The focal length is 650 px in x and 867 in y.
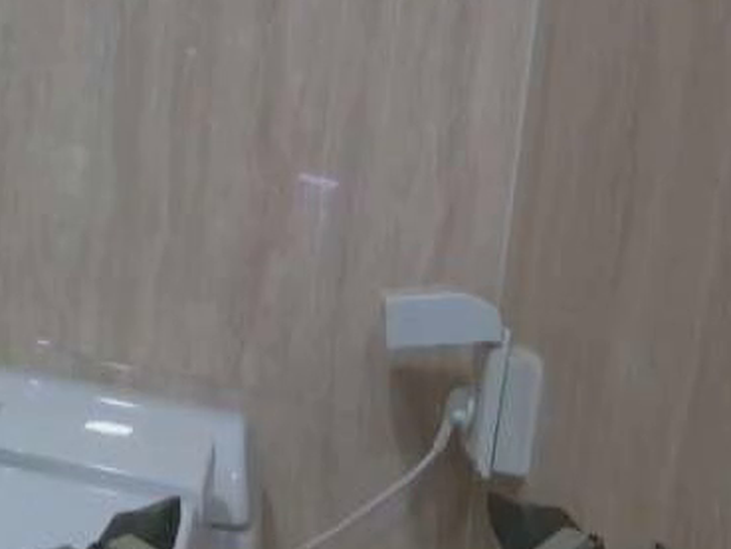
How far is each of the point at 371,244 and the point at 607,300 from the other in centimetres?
26.5

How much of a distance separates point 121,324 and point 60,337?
69mm

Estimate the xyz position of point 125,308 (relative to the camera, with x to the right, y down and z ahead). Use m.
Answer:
(-0.268, 0.028, 0.690)

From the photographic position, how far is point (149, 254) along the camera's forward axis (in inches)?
27.31

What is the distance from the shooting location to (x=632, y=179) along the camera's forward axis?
54.5 centimetres

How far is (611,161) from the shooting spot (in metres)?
0.577

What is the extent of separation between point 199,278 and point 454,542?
363mm

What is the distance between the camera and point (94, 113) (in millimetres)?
685

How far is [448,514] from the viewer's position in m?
0.722

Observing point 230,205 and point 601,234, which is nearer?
point 601,234

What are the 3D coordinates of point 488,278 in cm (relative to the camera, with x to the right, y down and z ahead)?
(13.6, 0.4, 74.1)

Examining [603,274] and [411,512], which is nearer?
[603,274]

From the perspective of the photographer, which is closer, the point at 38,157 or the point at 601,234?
the point at 601,234

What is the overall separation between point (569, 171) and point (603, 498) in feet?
0.784

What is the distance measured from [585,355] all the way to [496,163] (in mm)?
239

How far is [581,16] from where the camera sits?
673 mm

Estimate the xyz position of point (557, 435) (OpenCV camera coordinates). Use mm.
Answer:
(169, 108, 581)

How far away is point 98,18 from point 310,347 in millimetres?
355

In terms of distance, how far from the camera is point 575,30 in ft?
2.227

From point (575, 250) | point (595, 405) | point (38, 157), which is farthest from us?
point (38, 157)

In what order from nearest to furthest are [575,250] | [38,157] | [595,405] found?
[595,405] < [575,250] < [38,157]

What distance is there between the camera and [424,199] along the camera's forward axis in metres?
0.733

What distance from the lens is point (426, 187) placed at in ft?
2.407
